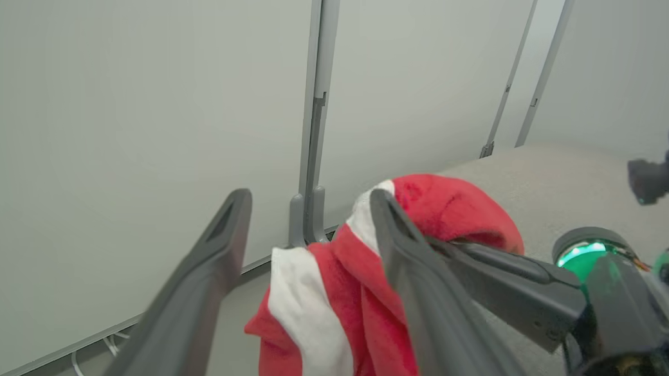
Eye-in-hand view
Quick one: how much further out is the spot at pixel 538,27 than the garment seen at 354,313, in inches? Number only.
44.7
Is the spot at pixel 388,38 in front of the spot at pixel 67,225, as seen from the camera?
no
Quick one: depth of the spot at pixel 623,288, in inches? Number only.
5.1
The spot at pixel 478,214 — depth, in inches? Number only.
6.1
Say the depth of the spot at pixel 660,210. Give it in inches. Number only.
25.6
